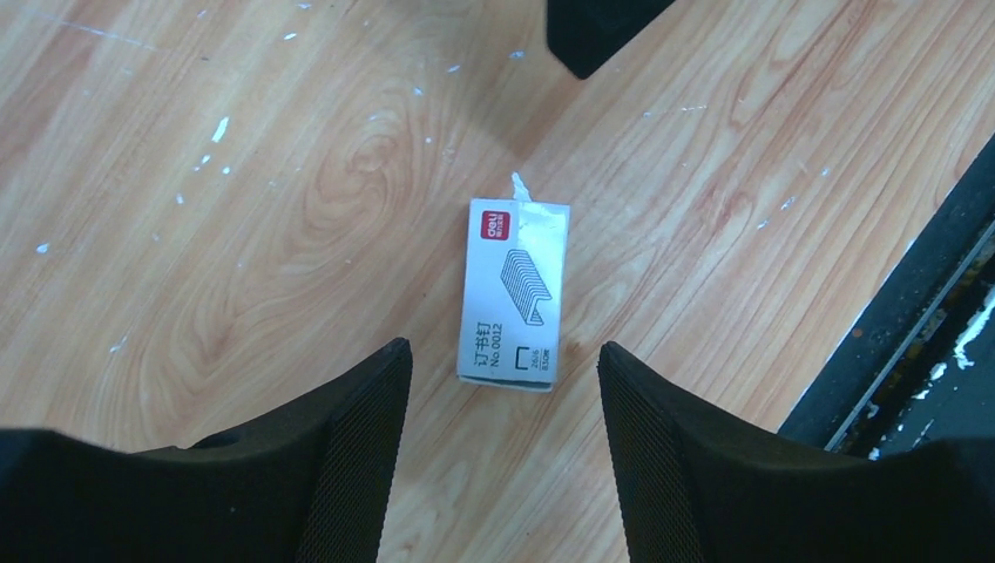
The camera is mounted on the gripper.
The longest visible dimension of the small white box at (516, 239) is 2.2 inches.
From the image, the width of the small white box at (516, 239) is estimated at 1.1 inches.
Looking through the camera, the small white box at (516, 239) is about 6.0 inches away.
